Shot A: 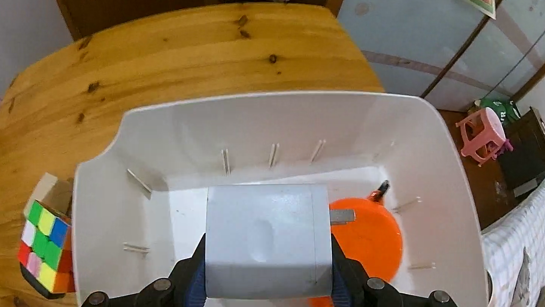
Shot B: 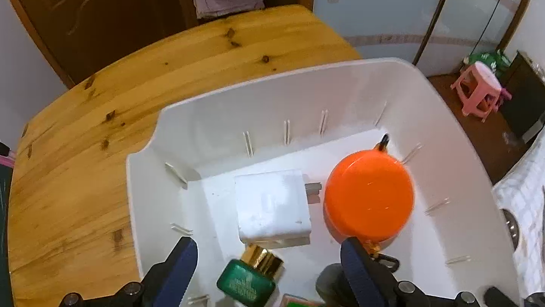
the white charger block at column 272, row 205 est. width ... 5.4 centimetres.
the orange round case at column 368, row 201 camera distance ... 16.1 centimetres.
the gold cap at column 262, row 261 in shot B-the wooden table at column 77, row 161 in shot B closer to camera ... The gold cap.
